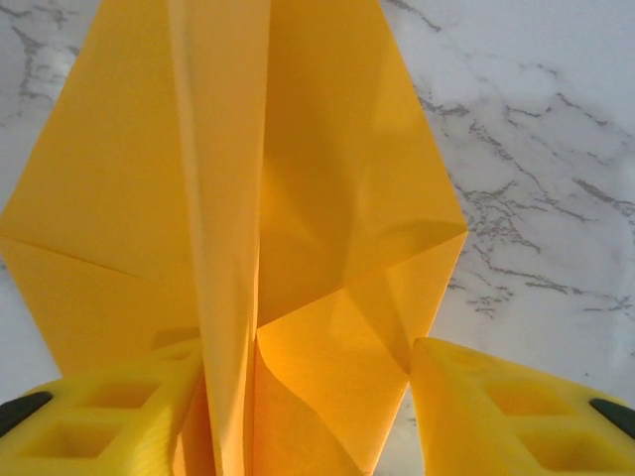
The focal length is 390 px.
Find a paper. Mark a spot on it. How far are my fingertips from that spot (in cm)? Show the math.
Where the fingertips would meet: pixel (320, 357), depth: about 9.5 cm
Paper: pixel (180, 203), depth: about 9.0 cm
Ahead = object depth - fingertip depth = 9.0 - 9.5 = -0.5 cm
Right of the fingertips: about -3.2 cm
Down from the fingertips: about -3.7 cm
Straight-line distance = sqrt(ahead^2 + right^2 + down^2) = sqrt((-0.5)^2 + (-3.2)^2 + (-3.7)^2) = 4.9 cm
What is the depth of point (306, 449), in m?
0.10
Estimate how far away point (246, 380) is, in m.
0.09
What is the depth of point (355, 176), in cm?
9.4
